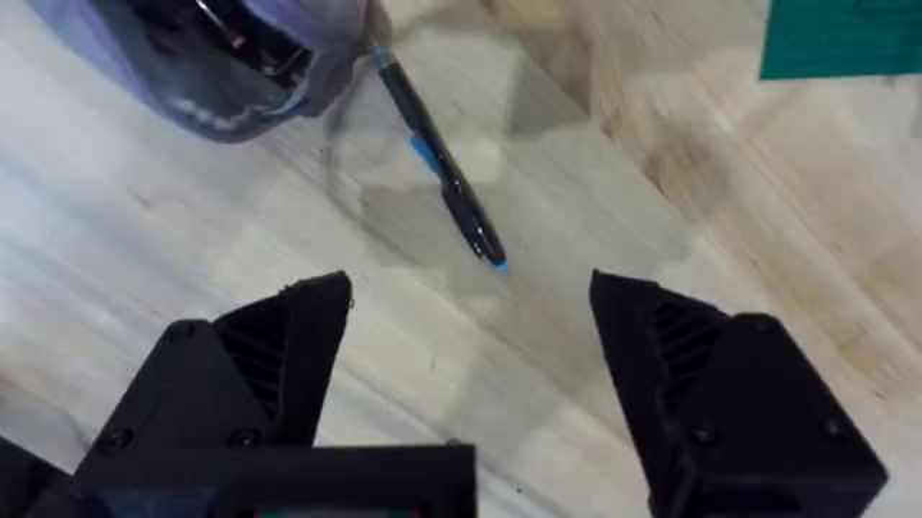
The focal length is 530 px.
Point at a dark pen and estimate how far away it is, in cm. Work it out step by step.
Pixel: (440, 173)
Endpoints: (373, 48), (500, 269)
Size in the image = √((500 - 373)² + (269 - 48)²) = 255 px
Actual size ≈ 14.1 cm
Depth = focal length · actual size / size in the image = 530 · 14.1 / 255 = 29.3 cm
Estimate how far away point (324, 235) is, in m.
0.317
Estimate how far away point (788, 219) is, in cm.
30.9
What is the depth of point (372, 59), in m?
0.276
